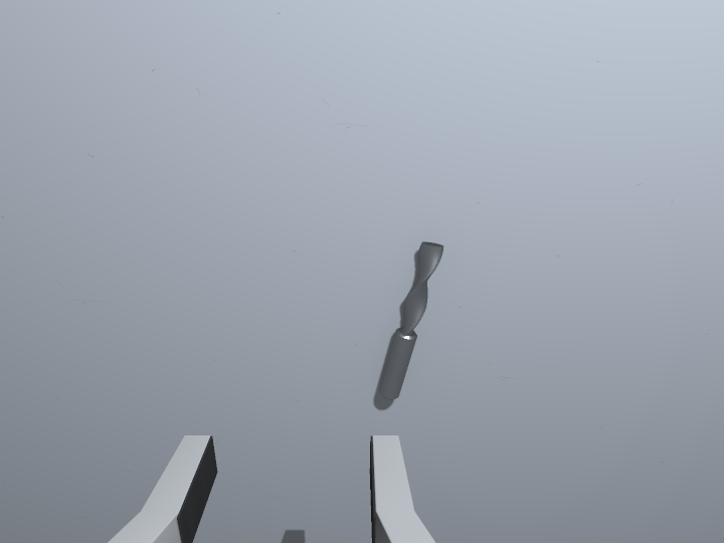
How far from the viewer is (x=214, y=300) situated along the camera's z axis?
9.45 inches

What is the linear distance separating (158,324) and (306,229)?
0.308 ft

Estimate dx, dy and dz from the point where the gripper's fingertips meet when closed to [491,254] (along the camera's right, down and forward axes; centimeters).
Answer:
(8.8, -6.9, 7.8)

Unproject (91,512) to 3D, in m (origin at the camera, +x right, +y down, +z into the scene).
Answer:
(-0.168, 0.150, 0.291)

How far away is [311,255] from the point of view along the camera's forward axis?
0.233m

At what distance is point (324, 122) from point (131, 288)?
0.418 feet

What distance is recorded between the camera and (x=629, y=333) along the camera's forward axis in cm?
25.4

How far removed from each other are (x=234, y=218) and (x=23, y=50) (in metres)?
0.108

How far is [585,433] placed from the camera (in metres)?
0.278

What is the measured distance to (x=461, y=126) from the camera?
0.694ft

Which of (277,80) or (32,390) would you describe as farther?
(32,390)

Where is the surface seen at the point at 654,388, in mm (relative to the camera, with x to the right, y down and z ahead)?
(167, 67, 267)

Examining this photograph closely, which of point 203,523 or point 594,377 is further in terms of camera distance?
point 203,523

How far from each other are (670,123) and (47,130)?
0.279 meters

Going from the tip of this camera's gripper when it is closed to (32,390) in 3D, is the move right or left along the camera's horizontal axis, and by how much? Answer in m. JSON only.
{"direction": "left", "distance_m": 0.158}

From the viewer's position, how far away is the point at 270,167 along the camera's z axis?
0.216m

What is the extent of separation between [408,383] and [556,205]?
0.399 feet

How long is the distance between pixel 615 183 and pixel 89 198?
248mm

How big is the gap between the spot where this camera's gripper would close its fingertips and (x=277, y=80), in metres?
0.151

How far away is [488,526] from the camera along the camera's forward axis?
0.304 meters

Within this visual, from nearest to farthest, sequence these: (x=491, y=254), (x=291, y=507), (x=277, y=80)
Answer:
1. (x=277, y=80)
2. (x=491, y=254)
3. (x=291, y=507)

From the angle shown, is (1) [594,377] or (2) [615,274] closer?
(2) [615,274]

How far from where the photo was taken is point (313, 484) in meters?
0.287

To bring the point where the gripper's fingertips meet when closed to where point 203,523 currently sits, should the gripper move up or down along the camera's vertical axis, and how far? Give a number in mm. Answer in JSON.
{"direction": "down", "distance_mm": 99}

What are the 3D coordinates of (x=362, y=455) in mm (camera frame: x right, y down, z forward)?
(0, 110, 280)

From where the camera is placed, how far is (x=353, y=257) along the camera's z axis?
0.233 m

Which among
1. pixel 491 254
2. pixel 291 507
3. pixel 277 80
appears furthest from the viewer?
pixel 291 507
